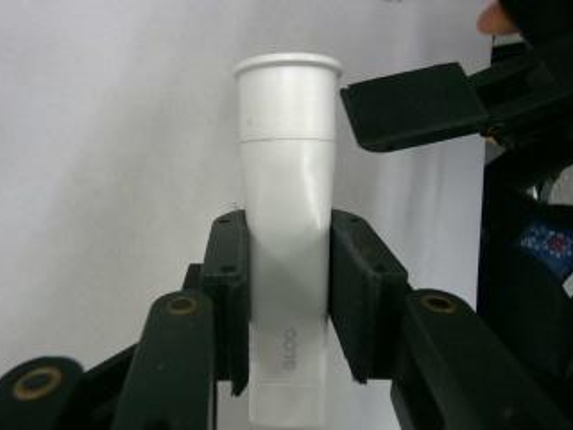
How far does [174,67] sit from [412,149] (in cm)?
13.2

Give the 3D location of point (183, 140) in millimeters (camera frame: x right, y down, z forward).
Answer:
(-46, -33, 171)

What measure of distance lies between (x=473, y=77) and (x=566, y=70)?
0.082 feet

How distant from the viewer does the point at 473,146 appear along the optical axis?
0.771 feet

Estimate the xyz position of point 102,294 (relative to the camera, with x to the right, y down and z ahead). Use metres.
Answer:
(-0.070, 0.030, 0.142)

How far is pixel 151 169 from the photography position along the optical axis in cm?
16.2

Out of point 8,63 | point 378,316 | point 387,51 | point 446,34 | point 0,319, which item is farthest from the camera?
point 446,34

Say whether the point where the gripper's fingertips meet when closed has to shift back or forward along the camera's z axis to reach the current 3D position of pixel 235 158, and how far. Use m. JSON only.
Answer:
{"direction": "forward", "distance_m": 0.064}

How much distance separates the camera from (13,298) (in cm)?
13.0

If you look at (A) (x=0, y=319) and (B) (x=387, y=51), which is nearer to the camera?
(A) (x=0, y=319)

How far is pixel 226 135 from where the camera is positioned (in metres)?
0.180

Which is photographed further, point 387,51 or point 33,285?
point 387,51

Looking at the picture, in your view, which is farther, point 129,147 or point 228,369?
point 129,147

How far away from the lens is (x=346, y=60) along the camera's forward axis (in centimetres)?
22.0

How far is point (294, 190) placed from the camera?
0.079 m

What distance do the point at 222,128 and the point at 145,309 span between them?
88 mm

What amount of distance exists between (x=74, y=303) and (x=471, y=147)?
0.725 feet

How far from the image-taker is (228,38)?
196 mm

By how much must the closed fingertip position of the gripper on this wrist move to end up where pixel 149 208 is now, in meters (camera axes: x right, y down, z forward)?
(-0.057, -0.010, 0.043)

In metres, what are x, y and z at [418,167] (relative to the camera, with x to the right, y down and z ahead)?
(0.070, -0.026, 0.216)

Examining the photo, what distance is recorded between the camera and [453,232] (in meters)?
0.211

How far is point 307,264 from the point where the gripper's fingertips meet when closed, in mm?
33

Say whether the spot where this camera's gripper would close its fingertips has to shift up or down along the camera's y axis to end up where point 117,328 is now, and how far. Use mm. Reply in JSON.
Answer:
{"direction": "down", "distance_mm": 35}

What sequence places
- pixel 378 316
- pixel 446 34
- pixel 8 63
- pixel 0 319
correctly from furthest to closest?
pixel 446 34 → pixel 8 63 → pixel 0 319 → pixel 378 316

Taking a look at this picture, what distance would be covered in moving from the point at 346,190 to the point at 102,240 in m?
0.114

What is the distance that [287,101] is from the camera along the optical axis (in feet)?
0.252

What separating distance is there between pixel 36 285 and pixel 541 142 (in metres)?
0.190
